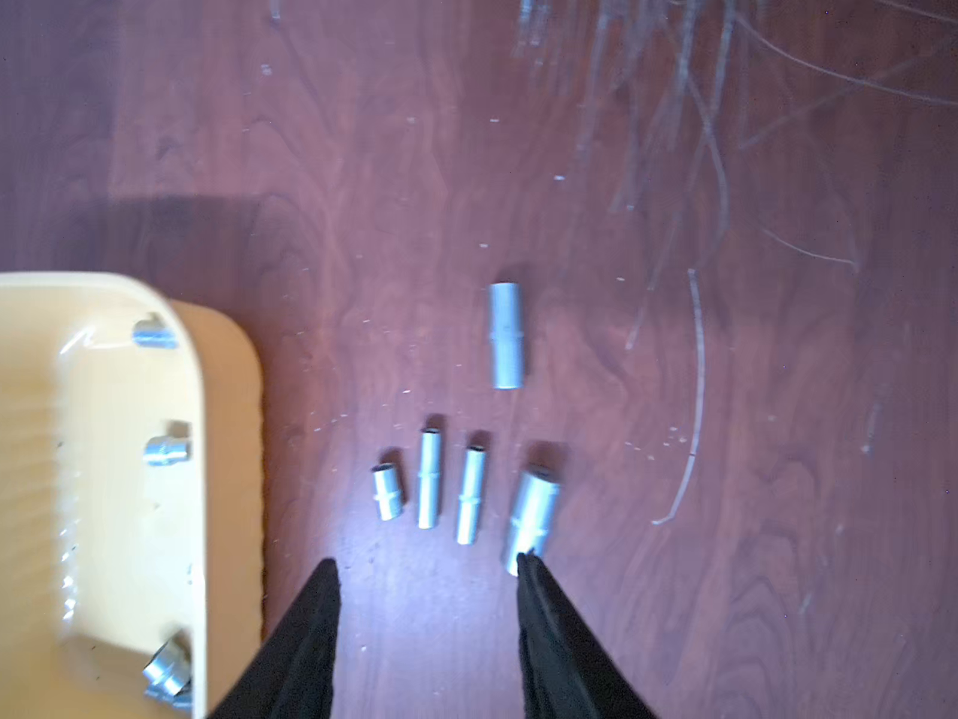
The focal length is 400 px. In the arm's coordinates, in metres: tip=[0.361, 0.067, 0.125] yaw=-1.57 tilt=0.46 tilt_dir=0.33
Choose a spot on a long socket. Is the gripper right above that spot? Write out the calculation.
Long socket: pixel (430, 438)
Where the gripper would land: (472, 458)
Offset right in the picture ~ -0.021 m
Offset up in the picture ~ 0.009 m
Picture right, in the arm's axes = (cos(yaw), sin(yaw)) = (cos(-1.57), sin(-1.57)) = (0.001, -1.000)
Picture up, in the arm's axes = (-sin(yaw), cos(yaw)) = (1.000, 0.001)
Move = offset right * picture right + offset up * picture up = -0.021 * (0.001, -1.000) + 0.009 * (1.000, 0.001) = (0.009, 0.021) m
Goal = tip + move = (0.361, 0.067) + (0.009, 0.021) = (0.370, 0.088) m
Length of the move = sqrt(0.009**2 + 0.021**2) = 0.023 m
Lined up (within 0.02 m)? 0.023 >= 0.02, so no
